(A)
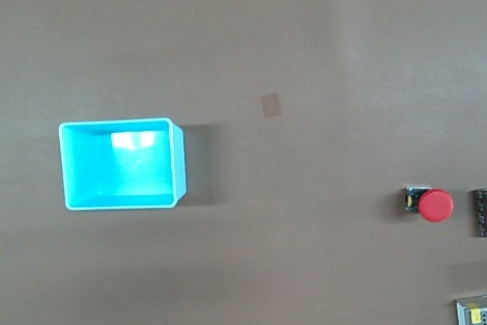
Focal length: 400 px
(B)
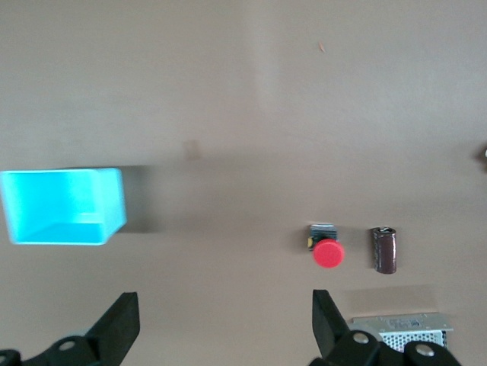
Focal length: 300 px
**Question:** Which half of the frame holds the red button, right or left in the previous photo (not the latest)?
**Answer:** right

